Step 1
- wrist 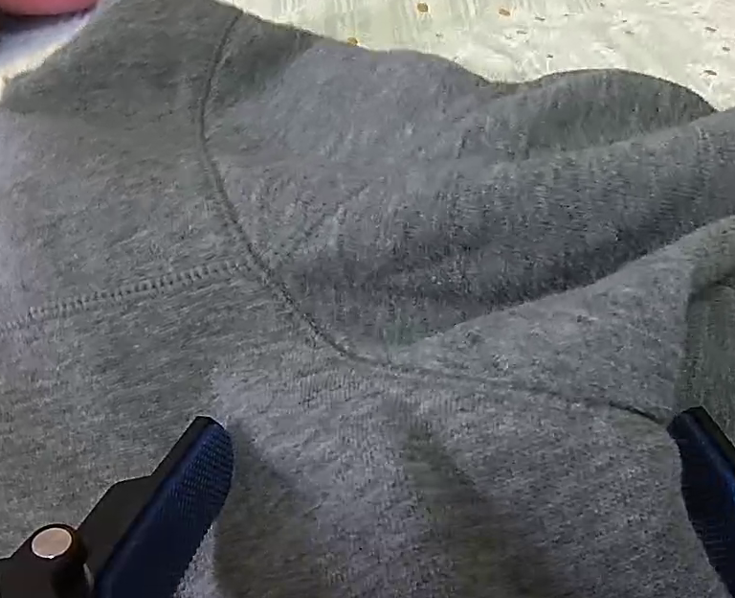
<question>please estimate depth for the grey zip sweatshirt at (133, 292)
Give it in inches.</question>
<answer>About 5 inches</answer>
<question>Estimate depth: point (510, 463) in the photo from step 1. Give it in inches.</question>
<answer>About 3 inches</answer>
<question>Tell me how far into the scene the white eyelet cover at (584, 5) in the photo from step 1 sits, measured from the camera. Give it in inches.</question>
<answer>About 9 inches</answer>
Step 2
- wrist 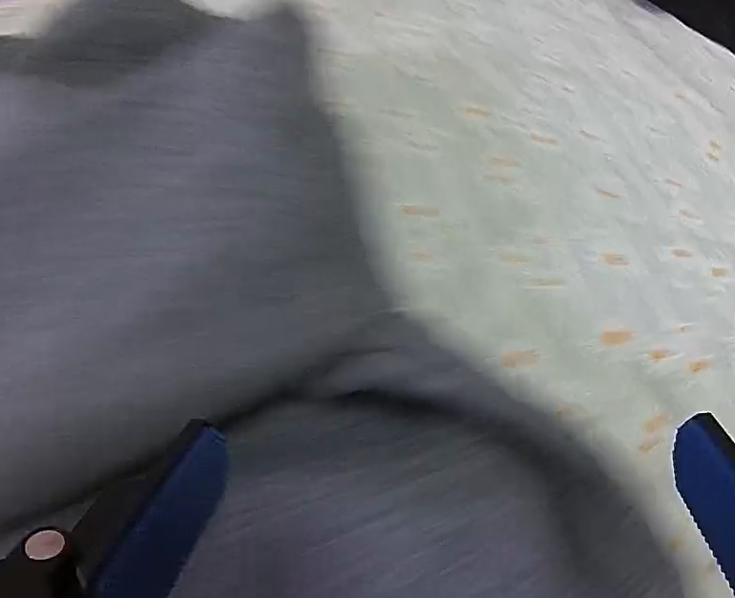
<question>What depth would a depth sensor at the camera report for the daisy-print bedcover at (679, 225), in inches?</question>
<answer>About 9 inches</answer>
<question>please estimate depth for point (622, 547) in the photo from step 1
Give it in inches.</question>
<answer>About 3 inches</answer>
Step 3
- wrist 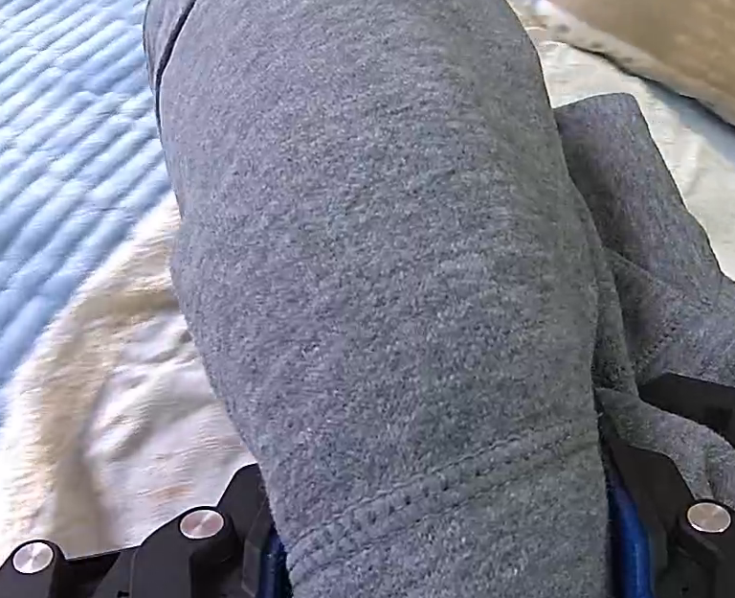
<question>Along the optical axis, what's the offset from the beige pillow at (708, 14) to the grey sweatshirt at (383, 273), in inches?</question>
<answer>About -16 inches</answer>
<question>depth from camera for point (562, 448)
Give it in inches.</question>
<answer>About 3 inches</answer>
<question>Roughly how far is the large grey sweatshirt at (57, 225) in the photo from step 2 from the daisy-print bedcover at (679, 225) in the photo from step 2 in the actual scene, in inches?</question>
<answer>About 9 inches</answer>
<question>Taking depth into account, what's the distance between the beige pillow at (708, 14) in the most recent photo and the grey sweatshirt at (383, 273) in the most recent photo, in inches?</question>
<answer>About 25 inches</answer>
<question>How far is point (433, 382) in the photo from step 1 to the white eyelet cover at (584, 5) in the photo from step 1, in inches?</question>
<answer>About 9 inches</answer>
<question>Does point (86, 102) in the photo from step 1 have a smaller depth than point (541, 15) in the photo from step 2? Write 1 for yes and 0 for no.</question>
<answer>1</answer>
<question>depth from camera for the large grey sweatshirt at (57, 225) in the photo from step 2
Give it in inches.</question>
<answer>About 7 inches</answer>
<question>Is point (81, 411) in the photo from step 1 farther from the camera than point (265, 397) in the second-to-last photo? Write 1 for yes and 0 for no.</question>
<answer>0</answer>
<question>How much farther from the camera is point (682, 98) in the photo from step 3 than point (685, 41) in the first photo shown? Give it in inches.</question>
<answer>17 inches</answer>
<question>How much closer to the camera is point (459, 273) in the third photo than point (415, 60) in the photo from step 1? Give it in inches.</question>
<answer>3 inches</answer>
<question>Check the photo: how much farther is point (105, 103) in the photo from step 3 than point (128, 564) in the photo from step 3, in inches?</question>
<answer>About 11 inches</answer>
